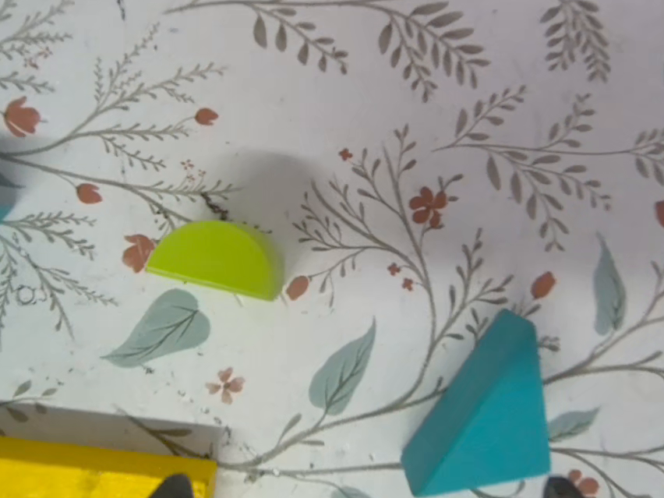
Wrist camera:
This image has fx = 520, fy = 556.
Q: how far away is the spot at pixel [201, 436] from the camera in this shot
A rough figure will do. Reply in plain English.
A: The spot at pixel [201, 436] sits 7 inches from the camera.
Q: Distance between the spot at pixel [533, 389] and the spot at pixel [315, 24] please
A rough figure will do. Reply in plain English.
A: The distance separating the spot at pixel [533, 389] and the spot at pixel [315, 24] is roughly 5 inches.
Q: What is the distance between the camera and the spot at pixel [516, 361]? A rough figure will do. Reply in plain English.
A: The depth of the spot at pixel [516, 361] is 6 inches.
Q: Is the spot at pixel [471, 283] nearer to the camera than the spot at pixel [533, 389], or the other way round? Reply in plain English.
A: Out of the spot at pixel [533, 389] and the spot at pixel [471, 283], closest to the camera is the spot at pixel [533, 389].
Q: How far off is the spot at pixel [114, 226] from whoever took this picture? A rough figure will do. Reply in plain English.
A: The distance between the lens and the spot at pixel [114, 226] is 7 inches.
Q: How far is the spot at pixel [315, 24] from where the picture was taken? A rough figure will do. Reply in plain English.
A: The distance from the camera to the spot at pixel [315, 24] is 7 inches.
